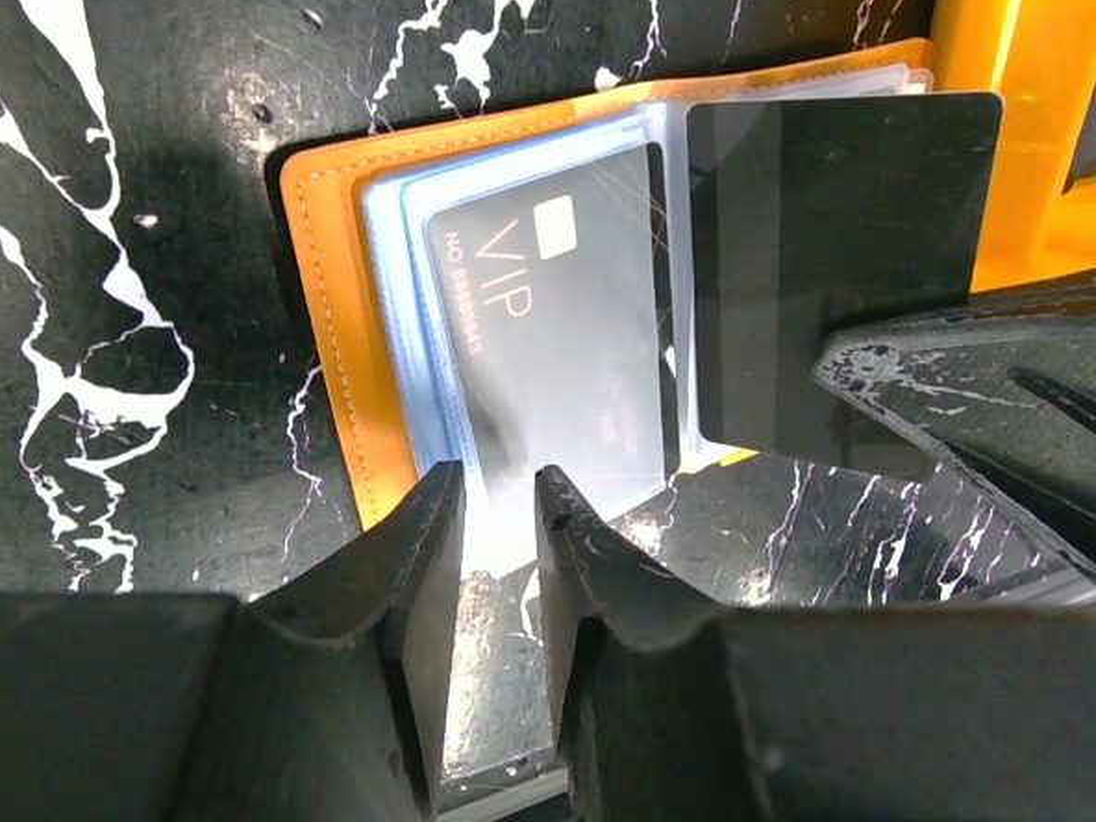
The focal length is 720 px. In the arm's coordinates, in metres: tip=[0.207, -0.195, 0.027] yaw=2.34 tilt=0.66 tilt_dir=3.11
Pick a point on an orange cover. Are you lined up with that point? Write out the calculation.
Orange cover: pixel (324, 178)
Spot straight below the gripper: (484, 465)
Offset right in the picture ≈ -0.026 m
Offset up in the picture ≈ 0.060 m
Picture right, in the arm's axes = (cos(yaw), sin(yaw)) = (cos(2.34), sin(2.34)) = (-0.696, 0.718)
Picture up, in the arm's axes = (-sin(yaw), cos(yaw)) = (-0.718, -0.696)
Move = offset right · picture right + offset up · picture up = -0.026 · (-0.696, 0.718) + 0.060 · (-0.718, -0.696) = (-0.025, -0.060) m
New position = tip + move = (0.207, -0.195) + (-0.025, -0.060) = (0.182, -0.255) m
Length of the move = √((-0.025)² + (-0.060)²) = 0.065 m
Lined up (within 0.02 m)? 0.065 ≥ 0.02, so no
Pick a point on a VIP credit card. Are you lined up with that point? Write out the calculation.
VIP credit card: pixel (550, 261)
Spot straight below the gripper: (484, 465)
Offset right in the picture ≈ 0.015 m
Offset up in the picture ≈ 0.043 m
Picture right, in the arm's axes = (cos(yaw), sin(yaw)) = (cos(2.34), sin(2.34)) = (-0.696, 0.718)
Picture up, in the arm's axes = (-sin(yaw), cos(yaw)) = (-0.718, -0.696)
Move = offset right · picture right + offset up · picture up = 0.015 · (-0.696, 0.718) + 0.043 · (-0.718, -0.696) = (-0.041, -0.019) m
New position = tip + move = (0.207, -0.195) + (-0.041, -0.019) = (0.166, -0.214) m
Length of the move = √((-0.041)² + (-0.019)²) = 0.045 m
Lined up (within 0.02 m)? 0.045 ≥ 0.02, so no
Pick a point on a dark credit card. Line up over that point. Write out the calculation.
Dark credit card: pixel (839, 210)
Spot straight below the gripper: (484, 465)
Offset right in the picture ≈ 0.067 m
Offset up in the picture ≈ 0.053 m
Picture right, in the arm's axes = (cos(yaw), sin(yaw)) = (cos(2.34), sin(2.34)) = (-0.696, 0.718)
Picture up, in the arm's axes = (-sin(yaw), cos(yaw)) = (-0.718, -0.696)
Move = offset right · picture right + offset up · picture up = 0.067 · (-0.696, 0.718) + 0.053 · (-0.718, -0.696) = (-0.085, 0.011) m
New position = tip + move = (0.207, -0.195) + (-0.085, 0.011) = (0.122, -0.184) m
Length of the move = √((-0.085)² + 0.011²) = 0.086 m
Lined up before the move (within 0.02 m)? 0.086 ≥ 0.02, so no
